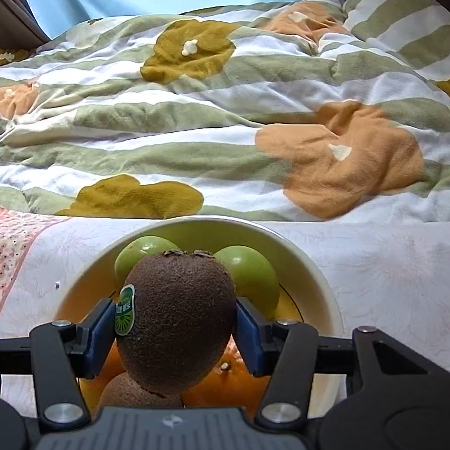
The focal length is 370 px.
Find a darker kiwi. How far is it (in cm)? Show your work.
Position in the image: (178, 337)
Endpoints: (134, 316), (231, 331)
Apparent size = √((231 − 134)² + (331 − 316)²) = 98 px
Physical size ≈ 3.4 cm
Depth = focal length × physical size / apparent size = 370 × 3.4 / 98 = 12.8 cm
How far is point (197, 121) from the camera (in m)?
0.702
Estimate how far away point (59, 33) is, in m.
1.481
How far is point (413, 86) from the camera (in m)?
0.545
